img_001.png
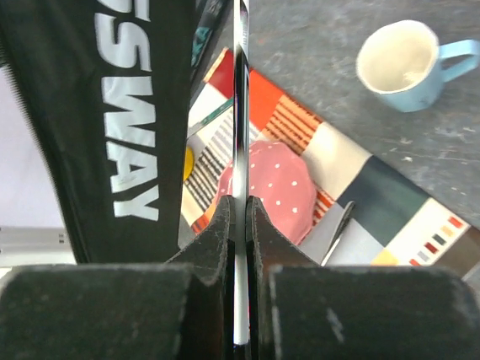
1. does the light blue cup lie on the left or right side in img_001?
Right
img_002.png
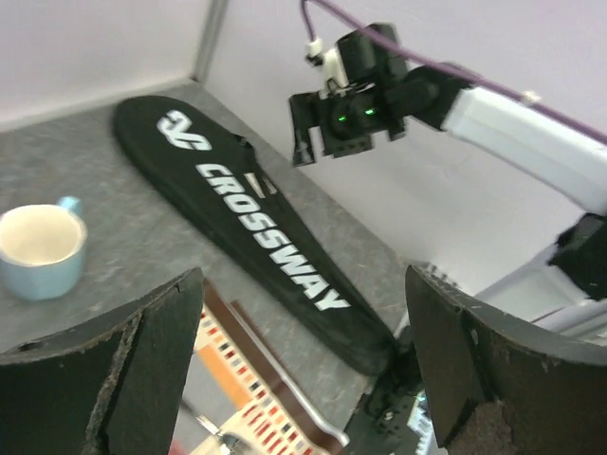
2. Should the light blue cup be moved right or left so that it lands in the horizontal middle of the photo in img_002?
Right
